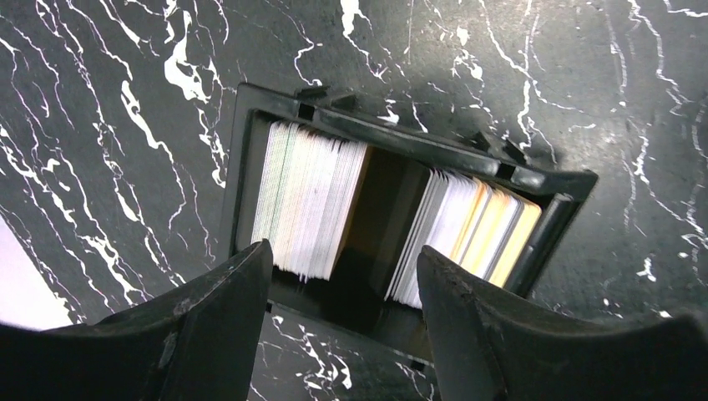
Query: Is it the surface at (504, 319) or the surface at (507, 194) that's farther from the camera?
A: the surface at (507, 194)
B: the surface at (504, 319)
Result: A: the surface at (507, 194)
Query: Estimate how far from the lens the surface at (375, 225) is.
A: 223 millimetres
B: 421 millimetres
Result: A: 223 millimetres
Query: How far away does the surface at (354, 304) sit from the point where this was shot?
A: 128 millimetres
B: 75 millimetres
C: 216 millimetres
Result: C: 216 millimetres
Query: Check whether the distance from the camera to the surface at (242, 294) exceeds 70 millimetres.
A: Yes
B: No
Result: A: Yes
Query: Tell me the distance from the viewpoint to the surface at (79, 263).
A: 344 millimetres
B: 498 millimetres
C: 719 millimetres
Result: A: 344 millimetres
